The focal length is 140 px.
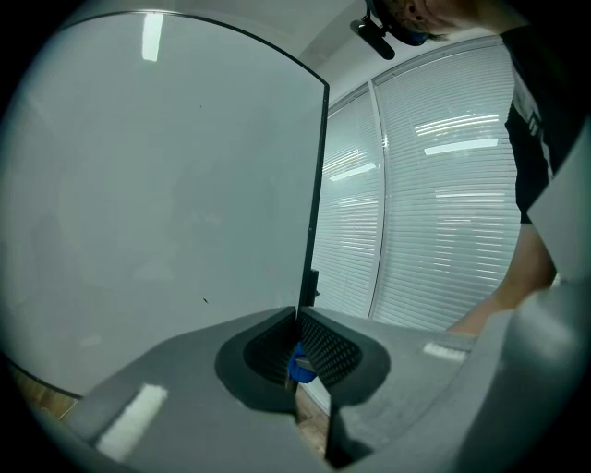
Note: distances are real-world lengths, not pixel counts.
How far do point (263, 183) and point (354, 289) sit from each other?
68.8 cm

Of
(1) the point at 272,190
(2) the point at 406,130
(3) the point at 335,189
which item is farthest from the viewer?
(3) the point at 335,189

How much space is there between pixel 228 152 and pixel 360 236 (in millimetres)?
672

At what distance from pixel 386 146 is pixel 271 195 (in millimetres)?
718

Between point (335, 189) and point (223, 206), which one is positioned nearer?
point (223, 206)

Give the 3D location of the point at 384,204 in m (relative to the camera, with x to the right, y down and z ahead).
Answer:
(0.407, -0.144, 0.579)

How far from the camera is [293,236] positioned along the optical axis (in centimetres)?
27.9

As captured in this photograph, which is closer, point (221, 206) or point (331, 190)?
point (221, 206)

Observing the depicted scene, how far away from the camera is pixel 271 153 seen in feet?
0.767

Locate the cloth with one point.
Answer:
(301, 366)

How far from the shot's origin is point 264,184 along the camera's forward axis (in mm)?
235

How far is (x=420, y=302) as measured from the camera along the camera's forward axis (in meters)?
0.413

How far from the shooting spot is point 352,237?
72.4cm

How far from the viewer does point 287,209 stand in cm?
26.7

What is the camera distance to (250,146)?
211 millimetres

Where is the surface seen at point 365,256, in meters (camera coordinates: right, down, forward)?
(0.341, 0.104, 0.652)

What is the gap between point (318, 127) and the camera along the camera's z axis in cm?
28.6

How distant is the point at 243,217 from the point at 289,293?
6.98 inches
